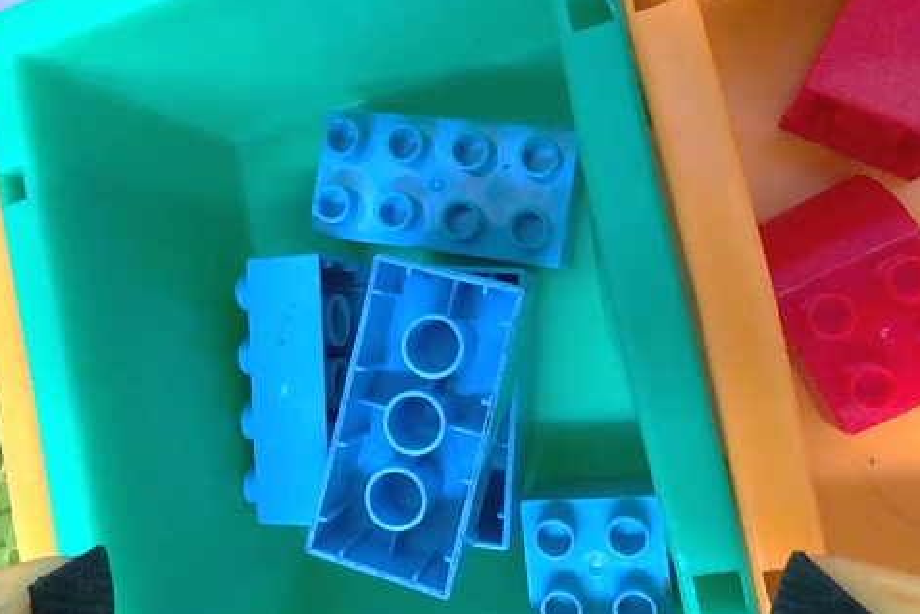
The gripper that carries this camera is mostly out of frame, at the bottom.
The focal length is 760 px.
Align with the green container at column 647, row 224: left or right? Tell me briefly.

Looks like right.

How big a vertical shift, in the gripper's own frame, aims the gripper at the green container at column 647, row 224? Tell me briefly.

Should be 35mm up.

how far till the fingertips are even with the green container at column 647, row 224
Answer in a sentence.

It's 38mm.

